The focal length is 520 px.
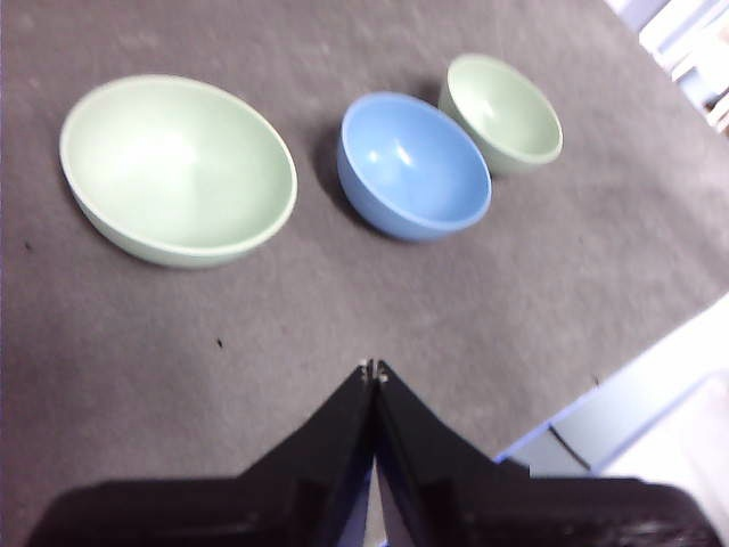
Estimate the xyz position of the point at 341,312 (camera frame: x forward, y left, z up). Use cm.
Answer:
(37.9, 2.3, -2.8)

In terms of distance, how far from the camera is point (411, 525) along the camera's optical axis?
8.0 centimetres

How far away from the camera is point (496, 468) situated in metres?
0.081

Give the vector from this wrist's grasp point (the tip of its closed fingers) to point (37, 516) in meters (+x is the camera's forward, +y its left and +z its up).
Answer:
(0.116, 0.161, -0.090)

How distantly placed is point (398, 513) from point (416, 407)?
0.020 metres

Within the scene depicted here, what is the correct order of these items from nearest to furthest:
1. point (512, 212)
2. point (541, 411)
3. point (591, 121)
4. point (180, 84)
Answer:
1. point (180, 84)
2. point (541, 411)
3. point (512, 212)
4. point (591, 121)

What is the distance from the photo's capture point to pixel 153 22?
442 millimetres

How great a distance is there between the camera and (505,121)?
0.581 m

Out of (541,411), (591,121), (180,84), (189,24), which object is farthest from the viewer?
(591,121)

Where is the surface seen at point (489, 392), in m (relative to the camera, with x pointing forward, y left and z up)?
(0.402, -0.090, -0.092)

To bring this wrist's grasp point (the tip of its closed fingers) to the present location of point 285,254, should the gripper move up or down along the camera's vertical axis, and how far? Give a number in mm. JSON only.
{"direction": "up", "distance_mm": 42}

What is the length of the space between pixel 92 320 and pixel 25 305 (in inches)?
1.37

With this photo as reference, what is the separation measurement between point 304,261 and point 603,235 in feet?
1.191

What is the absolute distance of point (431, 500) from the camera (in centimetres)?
6.7

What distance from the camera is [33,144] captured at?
34.2 centimetres

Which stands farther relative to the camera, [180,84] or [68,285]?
[180,84]

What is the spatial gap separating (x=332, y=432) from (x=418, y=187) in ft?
1.292

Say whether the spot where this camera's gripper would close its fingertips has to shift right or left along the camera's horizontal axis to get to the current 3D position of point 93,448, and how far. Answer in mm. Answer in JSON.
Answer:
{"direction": "left", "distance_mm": 146}

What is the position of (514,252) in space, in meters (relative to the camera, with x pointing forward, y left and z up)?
(0.499, -0.136, 0.021)

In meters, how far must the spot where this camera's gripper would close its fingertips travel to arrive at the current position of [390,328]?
0.259

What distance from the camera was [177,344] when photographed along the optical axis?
0.317 metres

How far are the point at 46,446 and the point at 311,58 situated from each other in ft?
1.319

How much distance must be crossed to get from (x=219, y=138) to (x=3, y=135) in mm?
135

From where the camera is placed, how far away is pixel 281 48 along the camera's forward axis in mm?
497

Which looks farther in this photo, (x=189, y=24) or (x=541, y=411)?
(x=189, y=24)

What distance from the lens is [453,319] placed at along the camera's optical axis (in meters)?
0.424

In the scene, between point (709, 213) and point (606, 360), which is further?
point (709, 213)
